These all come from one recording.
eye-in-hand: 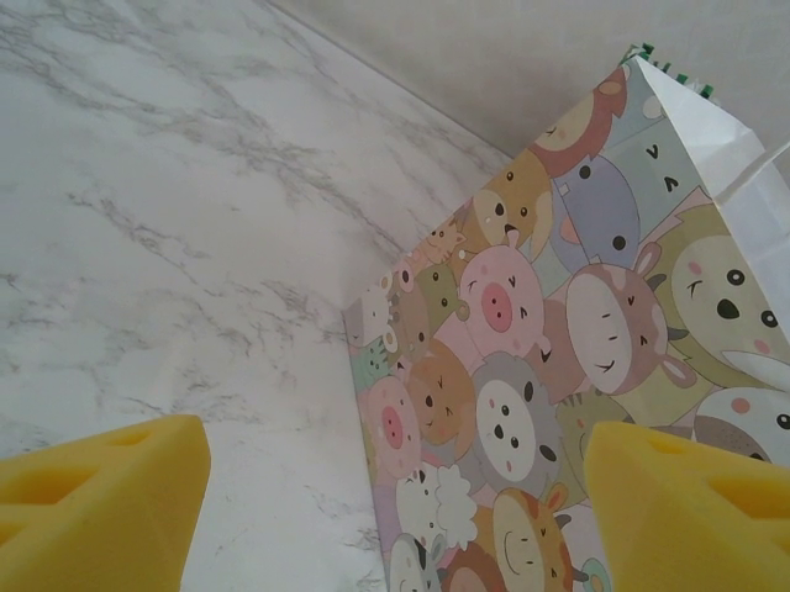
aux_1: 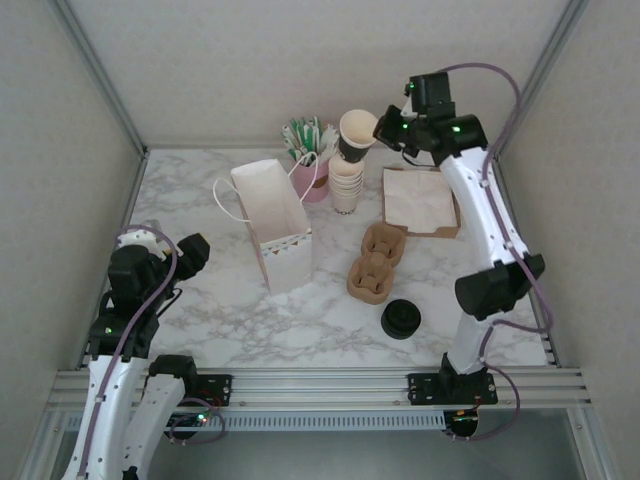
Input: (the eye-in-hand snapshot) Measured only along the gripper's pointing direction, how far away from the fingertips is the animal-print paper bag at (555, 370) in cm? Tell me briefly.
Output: Roughly 11.1 centimetres.
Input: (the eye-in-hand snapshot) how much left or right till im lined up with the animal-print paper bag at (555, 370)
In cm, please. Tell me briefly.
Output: About 7.3 centimetres to the right.
